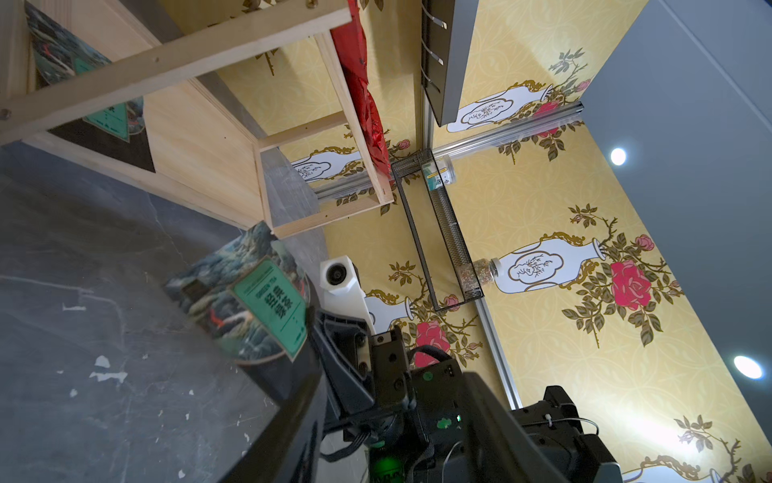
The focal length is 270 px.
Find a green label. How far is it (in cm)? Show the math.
Position in the image: (263, 290)
Endpoints: (250, 272), (305, 337)
Apparent size = sqrt((305 - 250)^2 + (337 - 272)^2) = 85 px
True size: about 4.8 cm
Depth = focal length * true size / apparent size = 270 * 4.8 / 85 = 15.2 cm
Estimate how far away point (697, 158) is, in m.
0.639
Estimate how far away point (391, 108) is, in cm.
70.8
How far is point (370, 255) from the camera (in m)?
0.881
